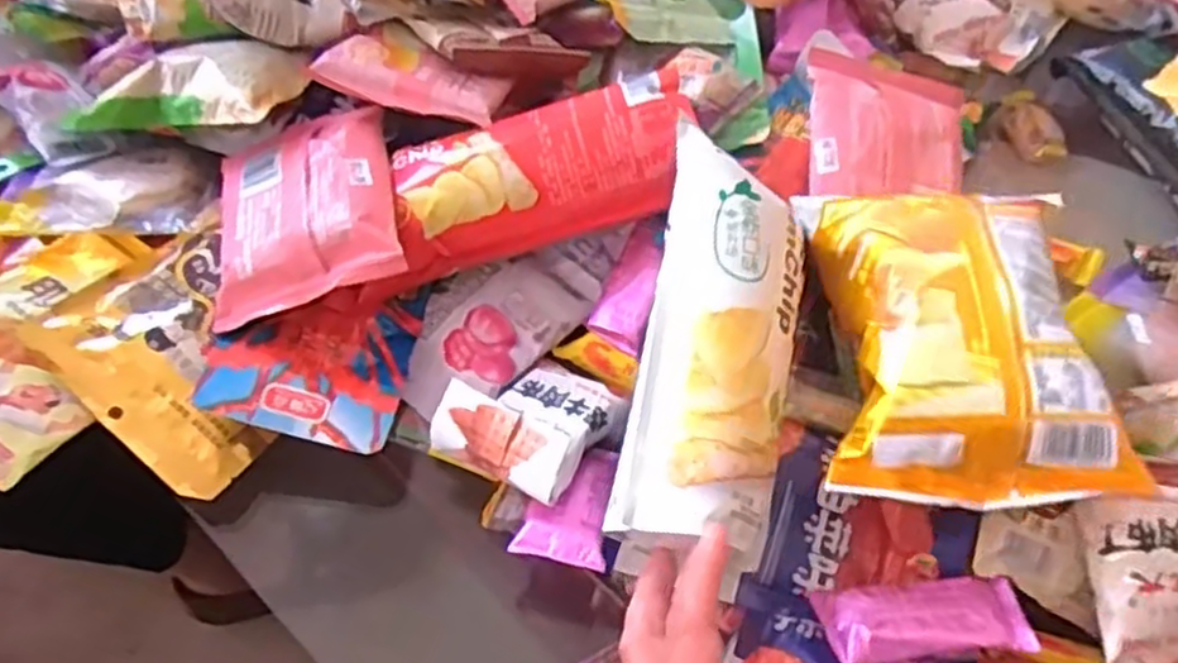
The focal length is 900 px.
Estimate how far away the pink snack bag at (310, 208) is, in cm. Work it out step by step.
Edge pixels: (377, 110), (213, 332)
Physical size ~ 15.2 cm
Size in pixels = sqrt((377 - 213)**2 + (332 - 110)**2) = 276 px
Depth = focal length * physical size / size in pixels = 900 * 15.2 / 276 = 49.6 cm
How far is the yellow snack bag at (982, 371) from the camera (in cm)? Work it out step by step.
Edge pixels: (827, 478), (1153, 480)
Physical size ~ 15.8 cm
Size in pixels = sqrt((1153 - 827)**2 + (480 - 478)**2) = 326 px
Depth = focal length * physical size / size in pixels = 900 * 15.8 / 326 = 43.6 cm
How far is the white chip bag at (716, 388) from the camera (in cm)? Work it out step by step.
Edge pixels: (713, 142), (630, 577)
Physical size ~ 20.8 cm
Size in pixels = sqrt((713 - 630)**2 + (577 - 142)**2) = 443 px
Depth = focal length * physical size / size in pixels = 900 * 20.8 / 443 = 42.3 cm
